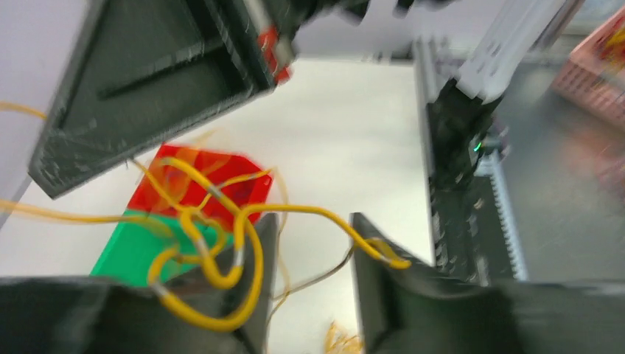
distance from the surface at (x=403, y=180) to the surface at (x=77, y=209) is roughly 57 cm
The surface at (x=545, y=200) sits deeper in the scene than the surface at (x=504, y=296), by 50 cm.
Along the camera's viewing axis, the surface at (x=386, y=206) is 54 cm out.
